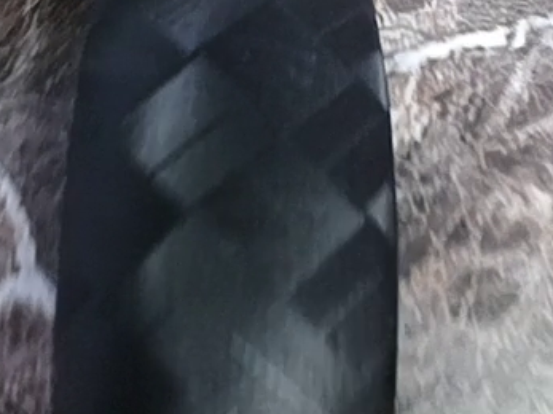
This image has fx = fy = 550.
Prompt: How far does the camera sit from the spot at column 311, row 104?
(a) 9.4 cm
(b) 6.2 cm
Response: (a) 9.4 cm

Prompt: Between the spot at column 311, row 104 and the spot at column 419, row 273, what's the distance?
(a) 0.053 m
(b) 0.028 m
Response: (a) 0.053 m

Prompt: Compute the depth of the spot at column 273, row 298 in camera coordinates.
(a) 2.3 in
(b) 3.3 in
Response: (b) 3.3 in

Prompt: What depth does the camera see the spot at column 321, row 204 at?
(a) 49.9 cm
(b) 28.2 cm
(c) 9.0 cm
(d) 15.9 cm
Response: (c) 9.0 cm

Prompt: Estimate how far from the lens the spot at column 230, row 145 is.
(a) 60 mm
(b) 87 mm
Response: (b) 87 mm

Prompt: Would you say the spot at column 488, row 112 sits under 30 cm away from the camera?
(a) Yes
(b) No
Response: (a) Yes

